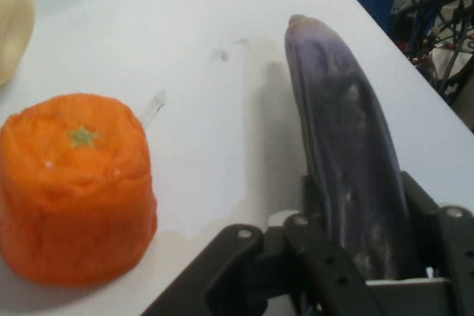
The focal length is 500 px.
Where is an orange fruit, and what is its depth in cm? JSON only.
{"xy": [75, 184], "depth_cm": 15.4}
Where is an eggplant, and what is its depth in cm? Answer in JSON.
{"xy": [347, 159], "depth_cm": 17.4}
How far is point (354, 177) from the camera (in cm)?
17.0
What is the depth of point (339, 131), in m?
0.180
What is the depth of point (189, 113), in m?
0.253
